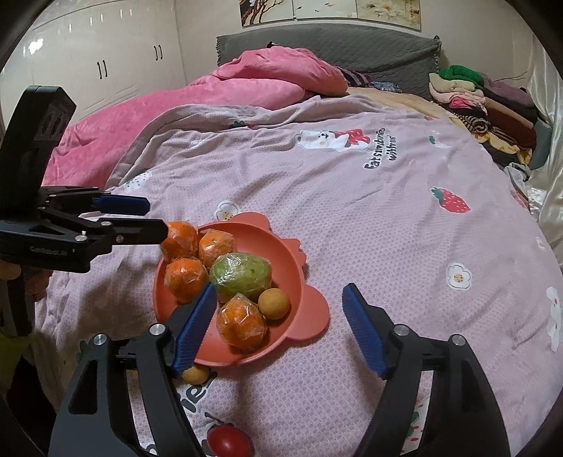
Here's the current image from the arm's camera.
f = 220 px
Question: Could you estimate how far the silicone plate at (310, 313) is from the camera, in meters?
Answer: 0.15 m.

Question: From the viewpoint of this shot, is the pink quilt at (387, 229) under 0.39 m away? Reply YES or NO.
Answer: YES.

